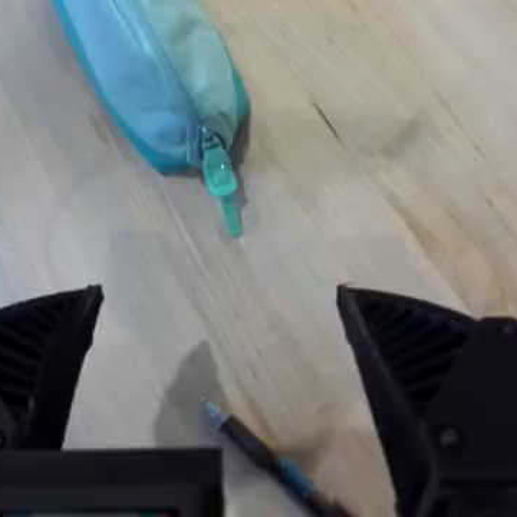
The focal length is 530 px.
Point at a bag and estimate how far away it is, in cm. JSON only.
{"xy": [147, 42], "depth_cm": 29.3}
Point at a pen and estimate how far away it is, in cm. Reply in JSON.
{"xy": [285, 471], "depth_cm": 29.0}
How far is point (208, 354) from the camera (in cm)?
32.4
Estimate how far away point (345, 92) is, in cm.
34.3
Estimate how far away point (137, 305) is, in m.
0.341
